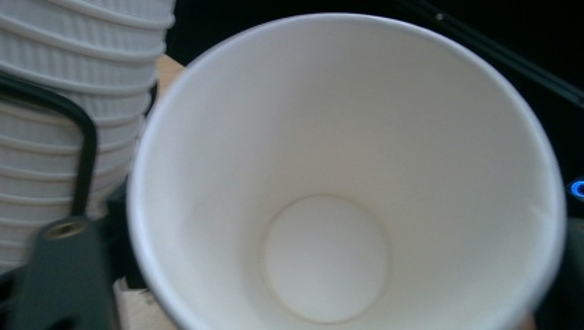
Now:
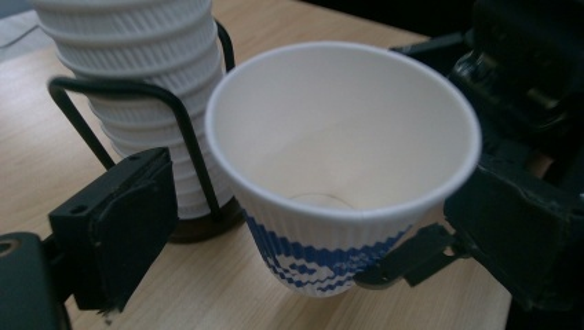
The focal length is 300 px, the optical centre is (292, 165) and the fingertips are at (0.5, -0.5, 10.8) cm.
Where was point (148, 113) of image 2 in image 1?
[45, 132]
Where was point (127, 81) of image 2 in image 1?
[36, 86]
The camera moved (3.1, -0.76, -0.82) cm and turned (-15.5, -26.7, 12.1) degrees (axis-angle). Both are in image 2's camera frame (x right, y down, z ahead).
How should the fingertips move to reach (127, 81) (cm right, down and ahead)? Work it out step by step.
Same point in image 1: (36, 86)
Lens distortion: small
Corrected for the turn = (36, 86) rotated by (15.5, 26.7, -12.1) degrees = (192, 57)
Shift in x = 192 − 127 = 65 px
Pixels from centre = 192 − 292 = -100 px
Depth = (focal length × move right − pixels from centre × move ahead) / shift = (300 × 3.1 − (-100) × (-0.82)) / 65 = (930 − 82) / 65 = 848 / 65 = 13.0 cm
Right of the camera = (x − centre x) × depth / focal length = (127 − 292) × 13.0 / 300 = -7.2 cm
Down from the camera = (y − centre y) × depth / focal length = (81 − 165) × 13.0 / 300 = -3.6 cm
From the fingertips = (right, down, depth) − fingertips = (-7.2, -3.6, 13.0) − (0.5, -0.5, 10.8) = (-7.7, -3.1, 2.2) cm
Between the fingers? no
